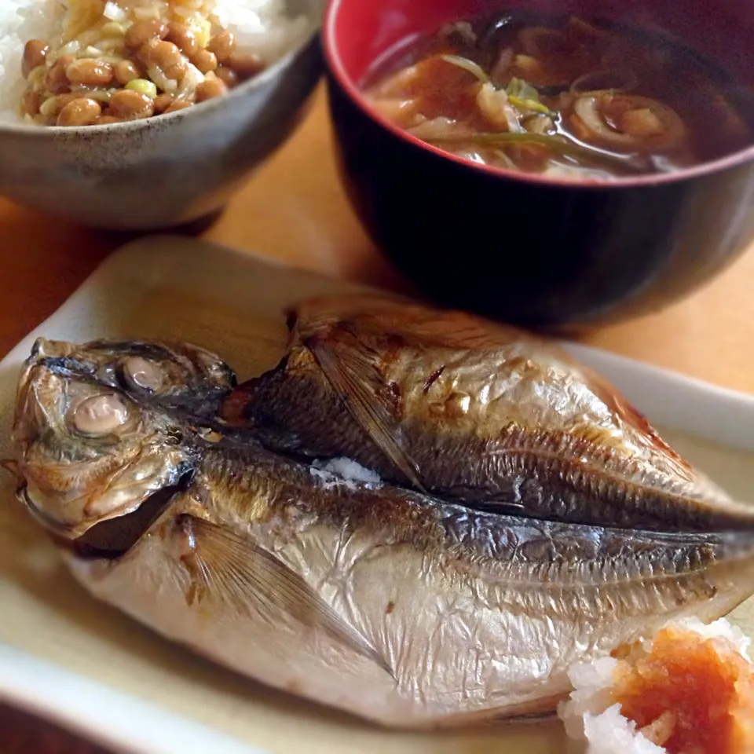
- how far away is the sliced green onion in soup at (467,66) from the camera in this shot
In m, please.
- 0.327 metres
